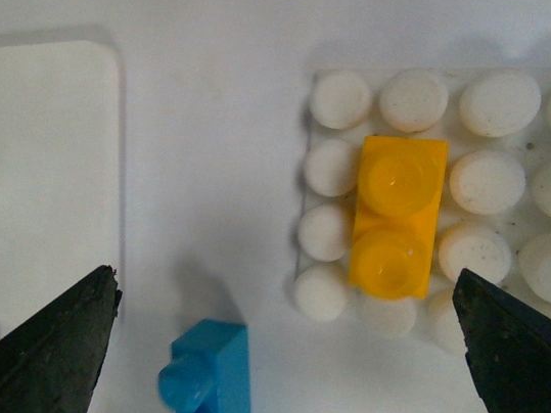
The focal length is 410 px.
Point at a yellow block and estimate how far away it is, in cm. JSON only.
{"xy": [401, 170], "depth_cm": 15.6}
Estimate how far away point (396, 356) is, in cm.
21.3
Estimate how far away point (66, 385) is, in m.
0.08
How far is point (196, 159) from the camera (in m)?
0.26
